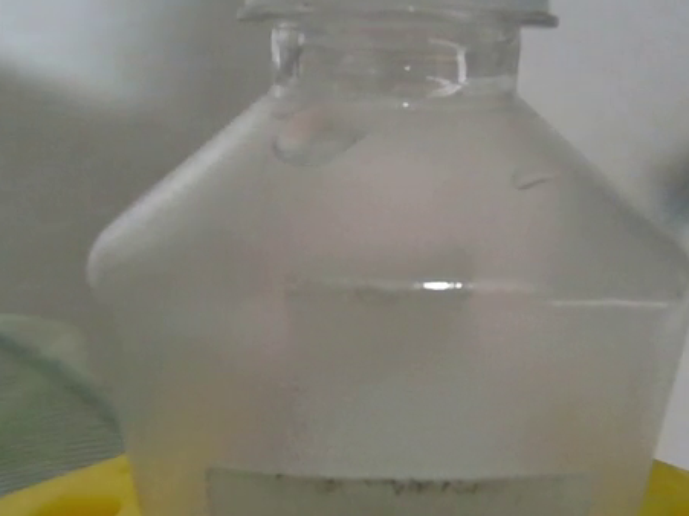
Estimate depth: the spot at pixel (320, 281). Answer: ~54 mm
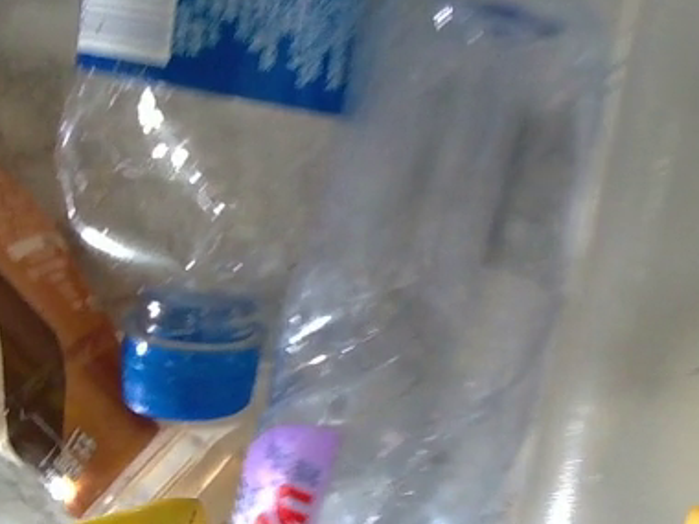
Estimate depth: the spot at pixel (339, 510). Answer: ~145 mm
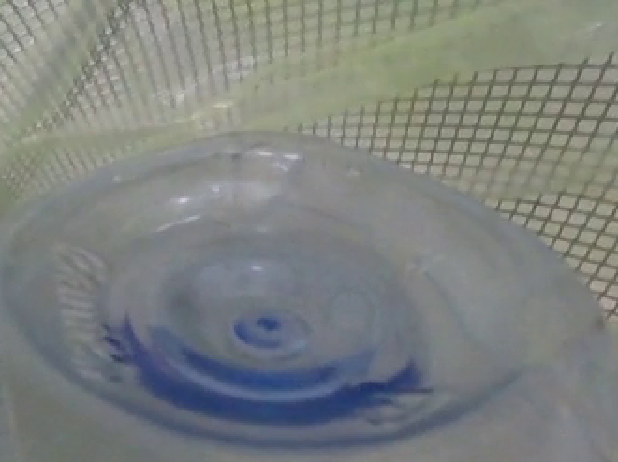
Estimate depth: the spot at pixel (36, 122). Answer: ~165 mm
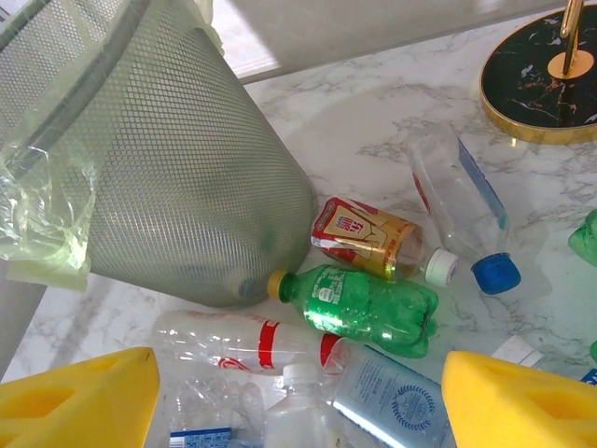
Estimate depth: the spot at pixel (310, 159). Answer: ~481 mm
